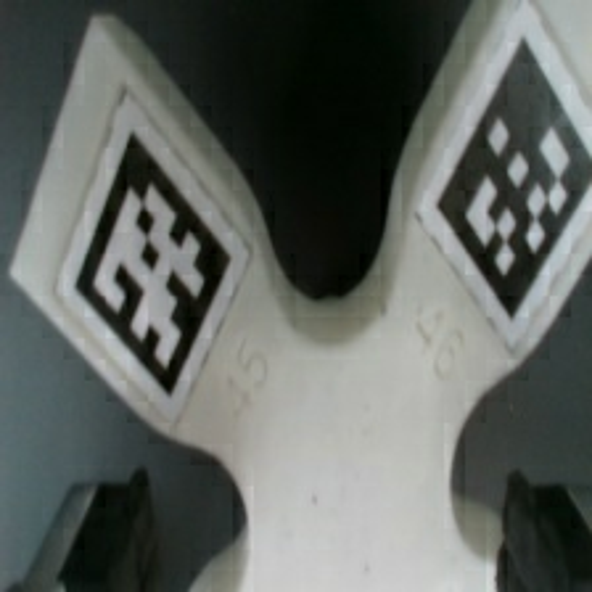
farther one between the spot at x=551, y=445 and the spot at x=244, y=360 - the spot at x=551, y=445
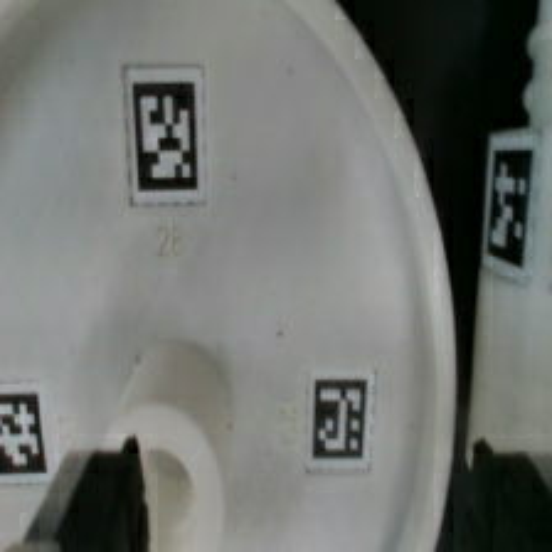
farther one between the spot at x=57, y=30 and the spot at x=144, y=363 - the spot at x=144, y=363
